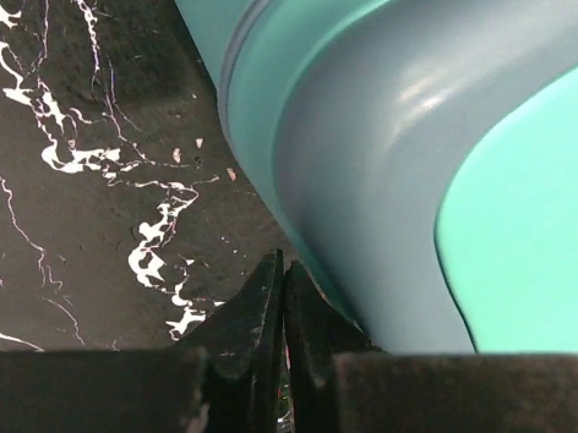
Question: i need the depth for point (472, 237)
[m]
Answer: 0.094 m

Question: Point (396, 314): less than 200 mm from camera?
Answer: yep

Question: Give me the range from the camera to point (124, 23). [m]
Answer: 0.181 m

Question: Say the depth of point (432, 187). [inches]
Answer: 3.3 in

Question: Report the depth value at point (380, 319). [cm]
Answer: 9.9 cm

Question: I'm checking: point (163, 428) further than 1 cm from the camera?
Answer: yep

